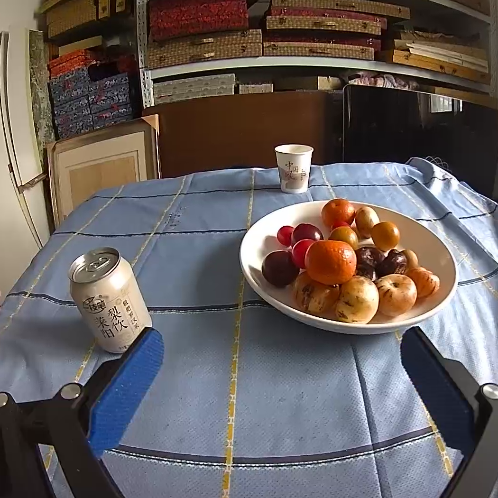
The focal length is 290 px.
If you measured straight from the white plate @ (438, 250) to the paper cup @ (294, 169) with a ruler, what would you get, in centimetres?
30.0
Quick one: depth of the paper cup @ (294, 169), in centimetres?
52.7
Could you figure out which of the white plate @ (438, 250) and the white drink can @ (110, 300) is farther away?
white plate
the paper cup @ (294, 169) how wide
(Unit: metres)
0.062
